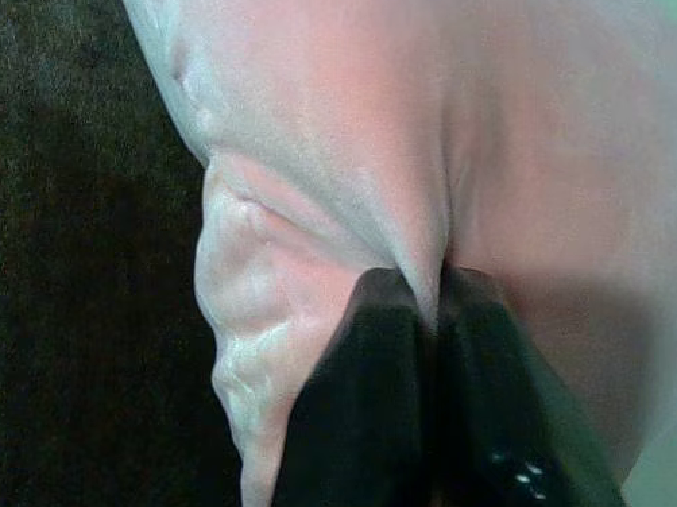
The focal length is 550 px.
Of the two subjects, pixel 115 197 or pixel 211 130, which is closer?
pixel 211 130

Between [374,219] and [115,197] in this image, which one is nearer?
[374,219]

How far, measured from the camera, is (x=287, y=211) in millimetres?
112

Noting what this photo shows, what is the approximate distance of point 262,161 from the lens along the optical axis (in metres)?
0.113

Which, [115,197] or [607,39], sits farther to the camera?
[115,197]

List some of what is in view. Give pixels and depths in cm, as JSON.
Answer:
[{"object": "pink pillow", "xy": [509, 150], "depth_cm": 10.4}]

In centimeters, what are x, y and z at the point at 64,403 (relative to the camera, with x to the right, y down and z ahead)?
(-7.6, 4.2, 16.1)

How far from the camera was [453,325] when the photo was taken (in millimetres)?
74

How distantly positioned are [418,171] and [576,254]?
0.043 m

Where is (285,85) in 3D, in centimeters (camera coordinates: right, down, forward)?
(-1.0, -3.1, 10.2)

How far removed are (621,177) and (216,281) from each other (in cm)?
9.5

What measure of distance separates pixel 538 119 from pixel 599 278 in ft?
0.115

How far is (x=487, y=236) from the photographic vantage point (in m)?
0.101

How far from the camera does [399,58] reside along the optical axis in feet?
0.308

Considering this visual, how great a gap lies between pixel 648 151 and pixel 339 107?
0.258 feet

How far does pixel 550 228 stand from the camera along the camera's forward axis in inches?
4.19

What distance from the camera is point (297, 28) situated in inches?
3.96

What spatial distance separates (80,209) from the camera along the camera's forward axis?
180mm
